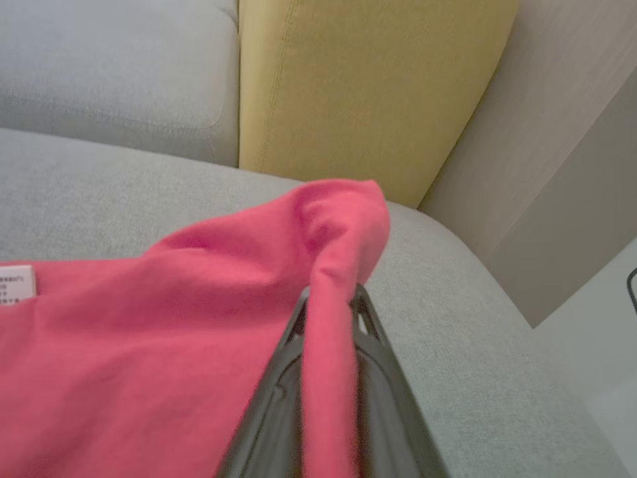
Report the depth value at the point at (17, 163). Roughly is fine. Tell me briefly. About 25 cm.
What's the straight distance from the point at (255, 141) over to the point at (10, 167)? Roughly is fine. Tell me briefly. Estimated: 28 cm.
i need the depth for the point at (10, 167)
Roughly is fine. Tell me briefly. 24 cm or so.
The point at (610, 172): more than 16 cm from the lens or not? Yes.
Find out if the point at (618, 358) is farther than 100 cm from the camera No.
The point at (105, 101) is how far from the camera? Roughly is fine. Tell me briefly. Close to 45 cm.
